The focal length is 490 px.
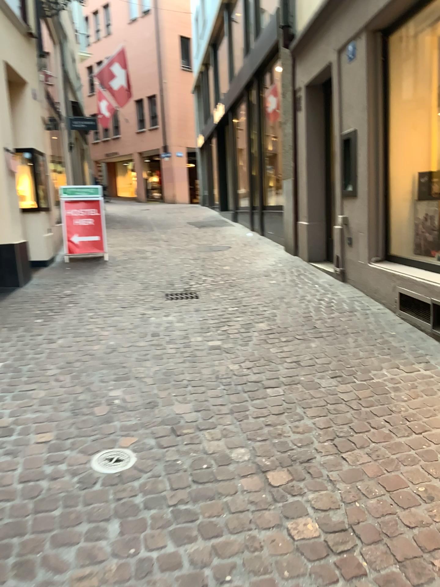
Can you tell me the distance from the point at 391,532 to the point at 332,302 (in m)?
3.13

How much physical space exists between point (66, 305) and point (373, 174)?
326cm

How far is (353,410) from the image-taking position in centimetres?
266

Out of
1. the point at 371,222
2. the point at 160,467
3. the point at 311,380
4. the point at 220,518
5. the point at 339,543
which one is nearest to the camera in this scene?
the point at 339,543

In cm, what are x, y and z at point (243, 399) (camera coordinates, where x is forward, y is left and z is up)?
(289, -14, -66)

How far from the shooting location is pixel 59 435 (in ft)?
8.20

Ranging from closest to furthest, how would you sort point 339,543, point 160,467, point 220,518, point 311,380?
1. point 339,543
2. point 220,518
3. point 160,467
4. point 311,380

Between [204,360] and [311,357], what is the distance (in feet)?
2.50

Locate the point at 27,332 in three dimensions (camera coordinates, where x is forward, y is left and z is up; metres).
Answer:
(4.18, 1.63, -0.39)

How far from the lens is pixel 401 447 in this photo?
90.1 inches

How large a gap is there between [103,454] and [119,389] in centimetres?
73

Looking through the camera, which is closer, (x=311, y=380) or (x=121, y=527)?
(x=121, y=527)

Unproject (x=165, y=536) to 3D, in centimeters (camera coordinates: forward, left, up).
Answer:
(179, 20, -91)

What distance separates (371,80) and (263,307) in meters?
2.31

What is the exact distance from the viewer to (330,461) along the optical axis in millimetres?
2230

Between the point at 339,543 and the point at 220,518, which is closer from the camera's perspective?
the point at 339,543

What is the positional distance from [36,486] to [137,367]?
137cm

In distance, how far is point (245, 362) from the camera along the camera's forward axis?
11.3 feet

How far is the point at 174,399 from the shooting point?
2914 mm

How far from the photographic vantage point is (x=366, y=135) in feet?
15.0

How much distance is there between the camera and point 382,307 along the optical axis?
15.0 feet

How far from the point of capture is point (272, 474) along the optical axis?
2160 mm

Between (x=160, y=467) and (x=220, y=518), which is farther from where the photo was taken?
(x=160, y=467)
